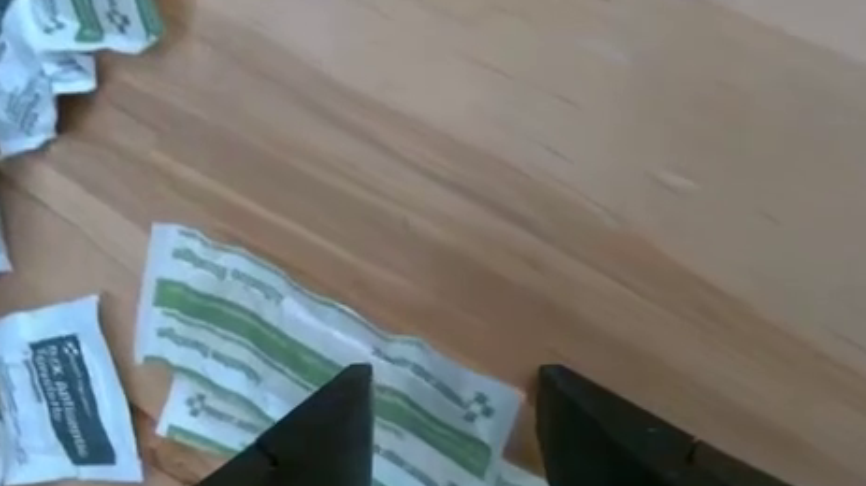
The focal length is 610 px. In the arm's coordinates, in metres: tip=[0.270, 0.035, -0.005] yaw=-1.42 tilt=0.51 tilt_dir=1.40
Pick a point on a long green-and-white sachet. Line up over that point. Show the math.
Long green-and-white sachet: pixel (311, 350)
Spot straight below the gripper: (469, 381)
Error right in the image ~ -0.034 m
Error up in the image ~ 0.001 m
Image right, in the arm's axes = (cos(yaw), sin(yaw)) = (cos(-1.42), sin(-1.42)) = (0.150, -0.989)
Image up, in the arm's axes = (-sin(yaw), cos(yaw)) = (0.989, 0.150)
Move = error right * image right + error up * image up = -0.034 * (0.150, -0.989) + 0.001 * (0.989, 0.150) = (-0.004, 0.034) m
Target = tip + move = (0.270, 0.035) + (-0.004, 0.034) = (0.266, 0.069) m
Length of the move = sqrt((-0.004)**2 + 0.034**2) = 0.034 m
Lined up before the move (within 0.02 m)? 0.034 >= 0.02, so no
